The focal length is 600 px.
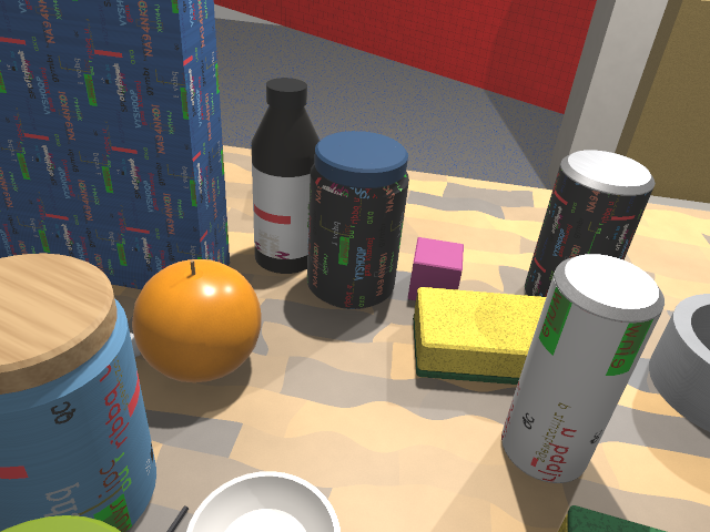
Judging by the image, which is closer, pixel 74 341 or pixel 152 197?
pixel 74 341

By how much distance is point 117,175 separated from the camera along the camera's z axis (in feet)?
1.363

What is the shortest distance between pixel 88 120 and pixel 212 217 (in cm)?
10.7

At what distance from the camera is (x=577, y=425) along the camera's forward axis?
1.053ft

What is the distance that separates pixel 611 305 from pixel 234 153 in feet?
1.641

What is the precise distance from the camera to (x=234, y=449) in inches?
14.15

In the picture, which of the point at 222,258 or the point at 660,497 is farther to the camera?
the point at 222,258

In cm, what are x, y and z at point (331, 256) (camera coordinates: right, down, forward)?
(-1.8, -0.7, 44.2)

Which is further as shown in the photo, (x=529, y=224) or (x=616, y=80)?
(x=616, y=80)

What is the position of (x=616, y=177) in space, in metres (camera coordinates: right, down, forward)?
(0.183, -0.062, 0.420)

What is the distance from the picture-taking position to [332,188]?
0.413 m

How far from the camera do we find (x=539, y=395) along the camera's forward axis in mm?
325

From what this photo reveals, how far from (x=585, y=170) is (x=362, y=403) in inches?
8.97

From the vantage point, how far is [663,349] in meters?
0.420

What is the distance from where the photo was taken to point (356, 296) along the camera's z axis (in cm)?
45.8

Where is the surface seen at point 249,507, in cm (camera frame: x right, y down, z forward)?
(-5.7, 13.0, 32.4)

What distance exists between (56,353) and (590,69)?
8.122 ft

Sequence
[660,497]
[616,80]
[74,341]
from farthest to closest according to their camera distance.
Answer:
[616,80], [660,497], [74,341]

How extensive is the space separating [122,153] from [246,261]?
0.147m

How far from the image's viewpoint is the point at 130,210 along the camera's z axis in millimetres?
430

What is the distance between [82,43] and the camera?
36.5 cm

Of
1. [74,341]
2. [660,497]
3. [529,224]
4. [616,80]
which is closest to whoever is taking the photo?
[74,341]

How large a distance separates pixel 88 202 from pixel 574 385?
348mm
